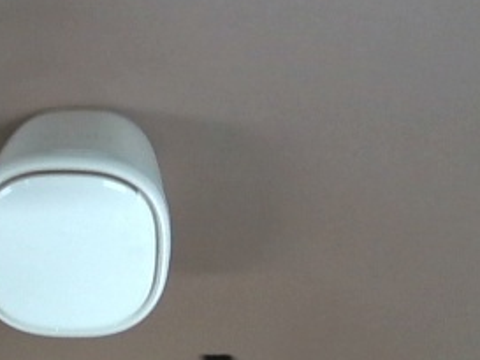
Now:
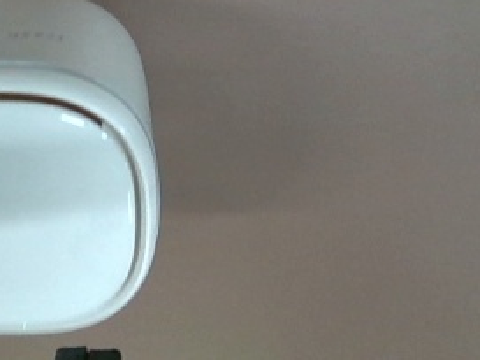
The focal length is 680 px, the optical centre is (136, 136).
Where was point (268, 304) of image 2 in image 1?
[243, 349]
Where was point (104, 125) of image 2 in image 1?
[139, 192]
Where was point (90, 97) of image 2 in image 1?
[131, 174]
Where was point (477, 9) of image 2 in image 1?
[383, 129]
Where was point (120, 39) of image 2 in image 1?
[142, 142]
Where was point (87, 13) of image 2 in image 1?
[120, 124]
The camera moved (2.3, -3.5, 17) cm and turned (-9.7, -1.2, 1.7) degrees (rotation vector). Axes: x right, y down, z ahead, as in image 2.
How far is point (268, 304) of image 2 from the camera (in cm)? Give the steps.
In image 1: (243, 349)
Lens distortion: small
Corrected for the turn = (243, 349) rotated by (9.7, 1.2, -1.7) degrees = (258, 225)
Shift in y = 225 - 304 = -79 px
Pixels from centre = 225 - 136 = 89 px
Depth = (focal length * move down - pixels from centre * move ahead) / shift = (680 * (-3.5) - 89 * 17) / (-79) = (-2380 - 1513) / (-79) = -3893 / (-79) = 49.3 cm
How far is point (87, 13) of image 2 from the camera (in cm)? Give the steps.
In image 1: (120, 124)
Lens distortion: small
Corrected for the turn = (120, 124) rotated by (9.7, 1.2, -1.7) degrees = (132, 8)
Shift in x = 132 - 87 = 45 px
Pixels from centre = 132 - 136 = -4 px
Depth = (focal length * move right - pixels from centre * move ahead) / shift = (680 * 2.3 - (-4) * 17) / 45 = (1564 - (-68)) / 45 = 1632 / 45 = 36.3 cm
